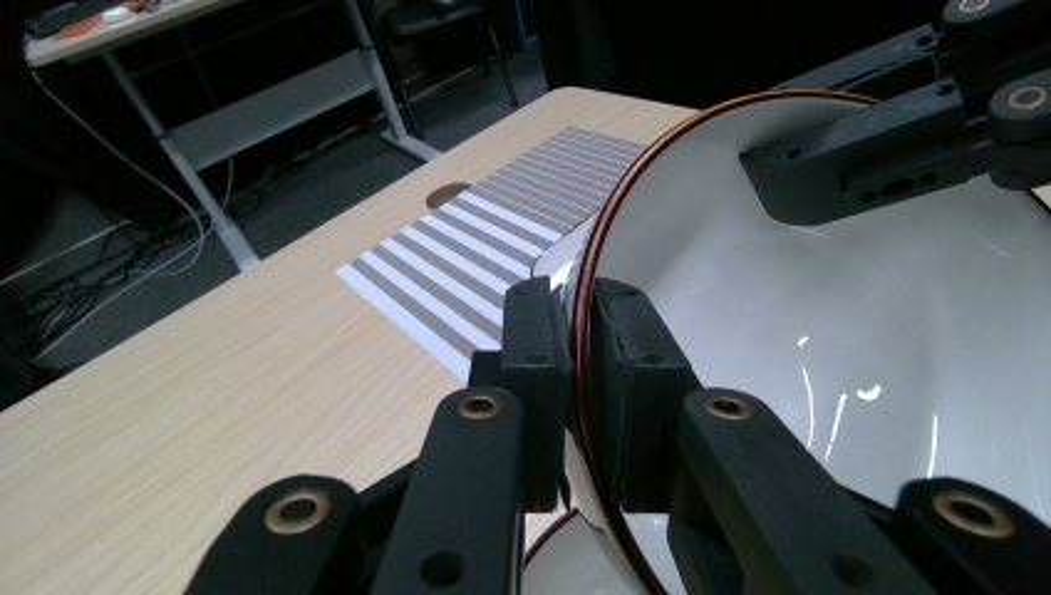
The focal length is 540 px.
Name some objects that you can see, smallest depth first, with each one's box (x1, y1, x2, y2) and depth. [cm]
gray striped paper: [337, 126, 644, 382]; 44.0 cm
white desk: [25, 0, 439, 270]; 180.3 cm
black chair: [357, 0, 518, 136]; 212.4 cm

